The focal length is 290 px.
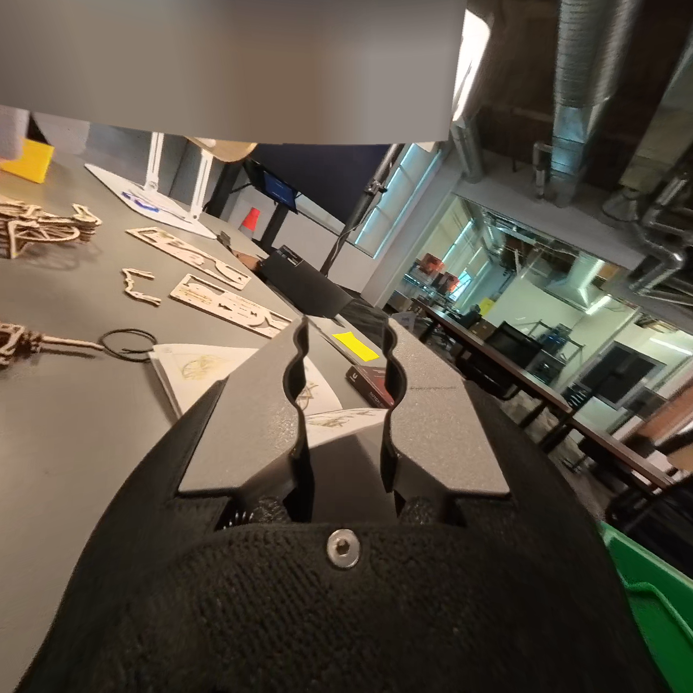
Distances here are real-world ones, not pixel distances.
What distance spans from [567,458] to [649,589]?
4.929 m

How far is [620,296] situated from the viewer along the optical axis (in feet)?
14.597

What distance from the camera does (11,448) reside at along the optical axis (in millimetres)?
129

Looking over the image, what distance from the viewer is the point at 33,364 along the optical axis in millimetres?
167

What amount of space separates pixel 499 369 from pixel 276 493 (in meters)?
2.882

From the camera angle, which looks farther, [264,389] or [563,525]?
[264,389]

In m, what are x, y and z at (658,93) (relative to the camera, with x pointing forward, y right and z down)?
(2.476, 2.660, -2.156)

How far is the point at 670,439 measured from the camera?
1.755 meters

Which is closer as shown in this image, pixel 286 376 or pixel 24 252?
pixel 286 376

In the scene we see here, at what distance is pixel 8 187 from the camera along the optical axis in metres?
0.324

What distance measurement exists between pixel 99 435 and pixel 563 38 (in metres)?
3.333

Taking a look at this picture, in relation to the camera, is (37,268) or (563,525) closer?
(563,525)

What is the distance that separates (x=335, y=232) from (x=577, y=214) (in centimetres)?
342.2

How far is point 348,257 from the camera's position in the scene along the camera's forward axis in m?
4.918

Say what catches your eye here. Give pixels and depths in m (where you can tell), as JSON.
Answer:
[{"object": "dark red box", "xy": [371, 382], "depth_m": 0.372}, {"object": "instruction booklet", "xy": [202, 371], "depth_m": 0.242}, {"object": "white stand", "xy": [150, 195]}, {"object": "black elastic ring", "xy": [127, 345]}, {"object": "yellow note", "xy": [354, 345]}, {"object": "green bin", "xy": [656, 600], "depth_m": 0.120}]

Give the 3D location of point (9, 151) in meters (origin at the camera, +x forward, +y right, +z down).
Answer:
(0.184, -0.214, -0.124)

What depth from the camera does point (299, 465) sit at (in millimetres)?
74

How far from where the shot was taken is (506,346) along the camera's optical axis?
2905 mm
